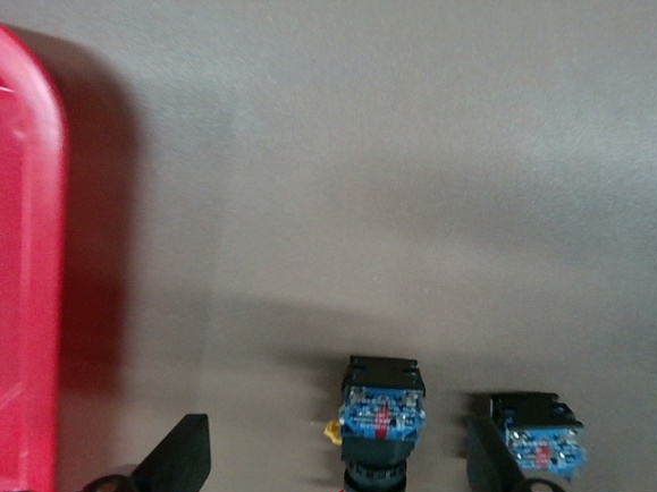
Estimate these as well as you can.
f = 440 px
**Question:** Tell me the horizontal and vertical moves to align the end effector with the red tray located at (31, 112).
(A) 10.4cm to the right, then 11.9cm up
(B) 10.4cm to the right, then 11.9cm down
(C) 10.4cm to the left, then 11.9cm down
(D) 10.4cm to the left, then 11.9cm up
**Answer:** D

